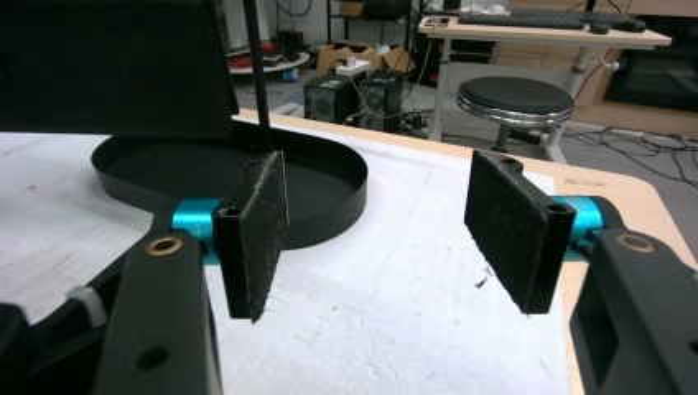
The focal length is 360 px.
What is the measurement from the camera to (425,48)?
274.6cm

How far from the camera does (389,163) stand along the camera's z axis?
410mm

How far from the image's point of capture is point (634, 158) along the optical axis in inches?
72.30

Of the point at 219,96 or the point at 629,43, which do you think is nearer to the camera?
the point at 219,96

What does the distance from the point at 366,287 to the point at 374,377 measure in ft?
0.217

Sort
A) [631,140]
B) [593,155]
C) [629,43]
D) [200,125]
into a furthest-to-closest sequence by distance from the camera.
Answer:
[631,140]
[593,155]
[629,43]
[200,125]

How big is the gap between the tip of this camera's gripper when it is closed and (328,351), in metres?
0.133

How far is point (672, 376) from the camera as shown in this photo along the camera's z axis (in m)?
0.045

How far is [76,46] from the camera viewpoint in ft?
0.787

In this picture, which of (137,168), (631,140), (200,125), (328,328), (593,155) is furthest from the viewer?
(631,140)

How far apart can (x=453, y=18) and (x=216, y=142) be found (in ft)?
4.325

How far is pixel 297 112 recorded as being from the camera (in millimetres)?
1935

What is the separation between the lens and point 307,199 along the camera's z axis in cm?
34.5

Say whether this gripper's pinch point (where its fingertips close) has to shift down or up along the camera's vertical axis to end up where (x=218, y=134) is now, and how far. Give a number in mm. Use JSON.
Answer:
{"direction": "up", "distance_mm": 50}

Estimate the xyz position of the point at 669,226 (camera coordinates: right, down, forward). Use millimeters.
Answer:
(315, 29, 349)

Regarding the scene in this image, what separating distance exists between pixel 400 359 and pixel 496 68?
1.813 metres

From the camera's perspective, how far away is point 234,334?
0.221m

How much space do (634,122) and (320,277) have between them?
2624 mm

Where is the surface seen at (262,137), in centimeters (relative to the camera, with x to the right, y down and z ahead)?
(-9.9, -6.8, 41.1)

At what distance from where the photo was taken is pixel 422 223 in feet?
1.042

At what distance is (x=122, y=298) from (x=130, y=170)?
1.285ft

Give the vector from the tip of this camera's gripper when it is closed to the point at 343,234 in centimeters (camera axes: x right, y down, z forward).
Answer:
(-1.4, 2.5, 19.1)

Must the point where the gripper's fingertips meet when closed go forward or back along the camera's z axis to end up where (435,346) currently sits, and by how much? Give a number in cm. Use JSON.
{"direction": "forward", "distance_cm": 10.3}

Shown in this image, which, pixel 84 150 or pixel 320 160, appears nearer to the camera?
pixel 320 160

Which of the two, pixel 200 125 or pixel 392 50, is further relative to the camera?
pixel 392 50

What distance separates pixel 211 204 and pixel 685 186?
2.177m

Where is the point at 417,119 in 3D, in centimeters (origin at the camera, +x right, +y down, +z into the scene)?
(41.6, -47.2, 217.6)
